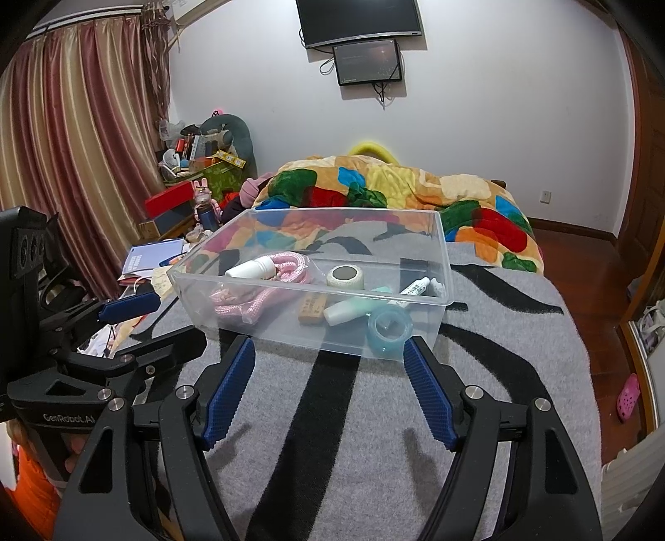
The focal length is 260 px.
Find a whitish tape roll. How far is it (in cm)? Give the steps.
Location: (345, 276)
Opposite edges: (326, 277), (363, 277)
Span in the image = 363 - 326 = 37 px
Real span ≈ 3.8 cm
Depth = focal length * real span / span in the image = 260 * 3.8 / 37 = 26.7 cm
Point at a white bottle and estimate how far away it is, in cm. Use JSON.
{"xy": [419, 286], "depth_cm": 25.4}
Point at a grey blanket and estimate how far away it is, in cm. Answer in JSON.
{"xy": [328, 450], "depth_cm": 14.5}
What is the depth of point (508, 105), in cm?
102.6
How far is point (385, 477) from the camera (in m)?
0.122
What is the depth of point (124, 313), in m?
0.158
